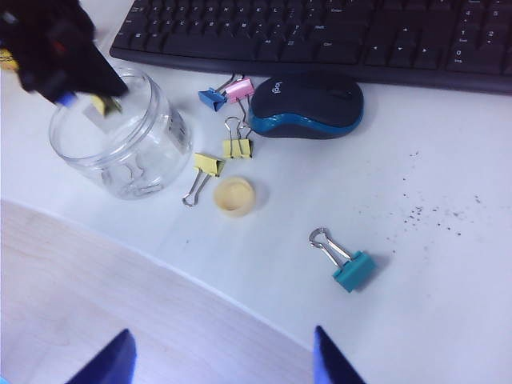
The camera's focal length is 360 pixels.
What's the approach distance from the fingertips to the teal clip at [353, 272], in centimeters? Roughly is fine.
11
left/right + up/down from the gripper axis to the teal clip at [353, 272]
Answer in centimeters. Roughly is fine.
right 7, down 9
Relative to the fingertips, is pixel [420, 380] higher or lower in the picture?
lower
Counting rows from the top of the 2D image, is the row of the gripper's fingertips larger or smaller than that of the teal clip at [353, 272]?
larger
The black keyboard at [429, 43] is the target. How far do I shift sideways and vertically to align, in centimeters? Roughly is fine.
right 14, up 3
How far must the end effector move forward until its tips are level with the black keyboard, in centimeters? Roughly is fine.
25
